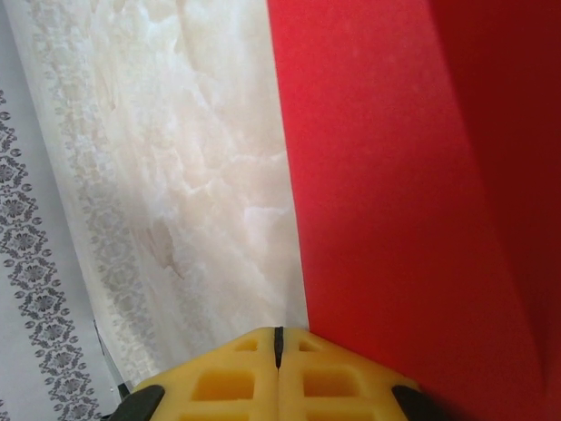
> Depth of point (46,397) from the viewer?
0.652 meters
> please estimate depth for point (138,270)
0.235 meters
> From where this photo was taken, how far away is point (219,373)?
0.070 meters
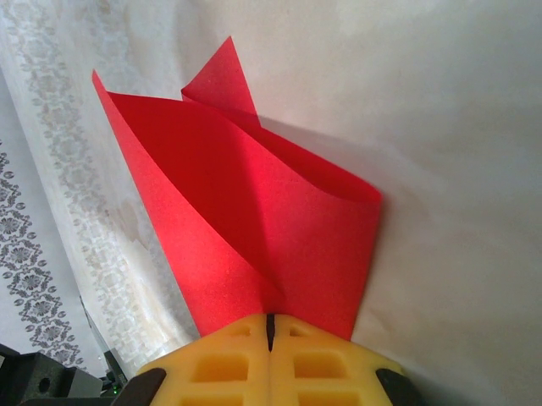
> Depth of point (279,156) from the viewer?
0.068 meters
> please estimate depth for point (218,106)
0.085 meters
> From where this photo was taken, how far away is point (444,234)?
0.050 meters
